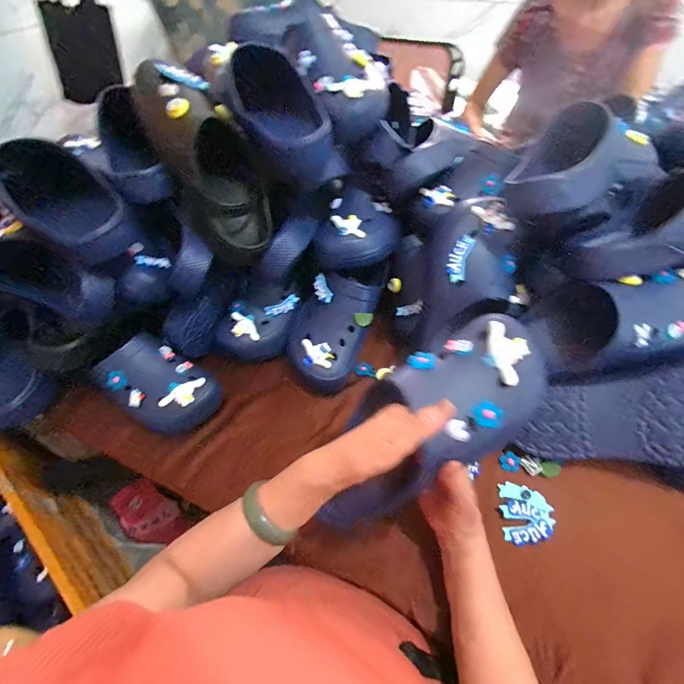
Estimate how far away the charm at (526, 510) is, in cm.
44.3
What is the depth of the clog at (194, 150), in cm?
49.4
